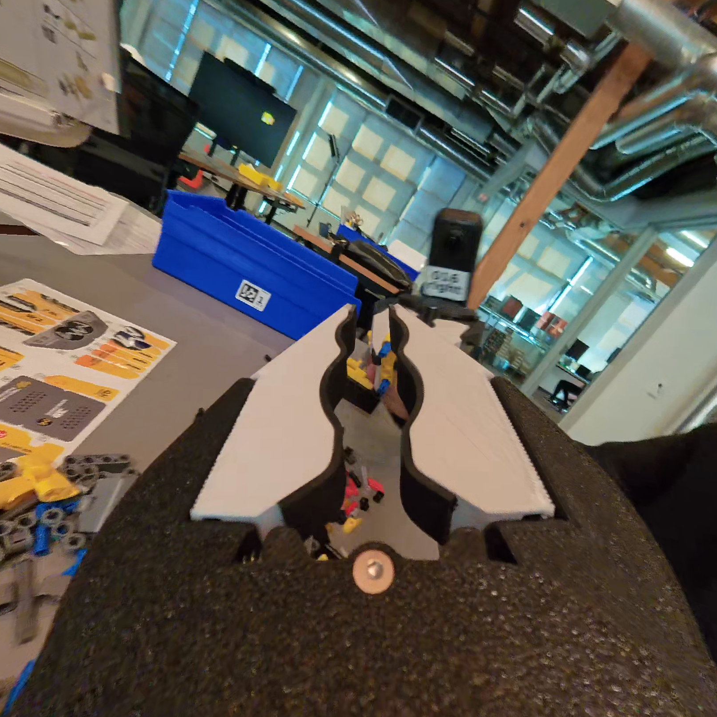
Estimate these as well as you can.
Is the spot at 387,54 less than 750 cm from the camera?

Yes.

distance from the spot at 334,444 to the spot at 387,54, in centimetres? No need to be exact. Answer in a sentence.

The distance from the spot at 334,444 to the spot at 387,54 is 590 cm.

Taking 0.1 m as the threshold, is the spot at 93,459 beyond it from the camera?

Yes.

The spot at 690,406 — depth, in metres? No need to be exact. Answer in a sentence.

The range from the camera to the spot at 690,406 is 2.60 m.

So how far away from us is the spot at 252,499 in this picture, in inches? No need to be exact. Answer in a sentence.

The z-distance from the camera to the spot at 252,499 is 3 in.

